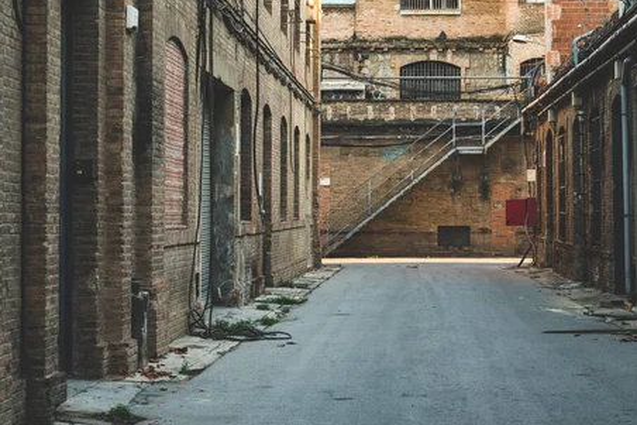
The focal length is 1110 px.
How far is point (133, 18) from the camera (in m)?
11.195
